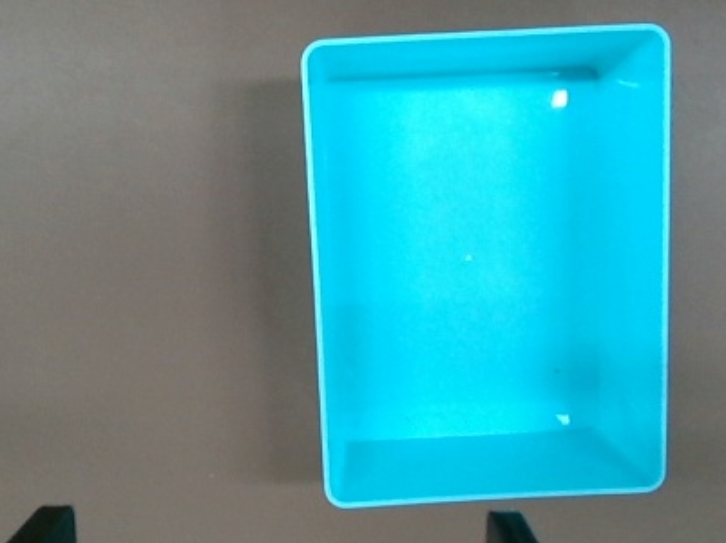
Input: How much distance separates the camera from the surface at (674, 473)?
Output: 60.3 centimetres
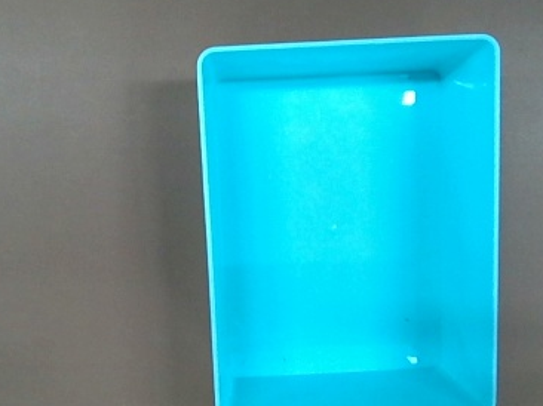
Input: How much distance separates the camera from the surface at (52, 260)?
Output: 55.4 centimetres
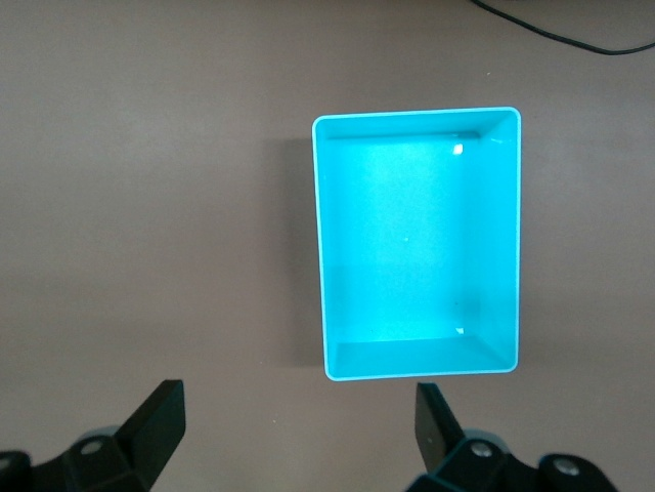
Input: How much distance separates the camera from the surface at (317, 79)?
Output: 54.0 centimetres
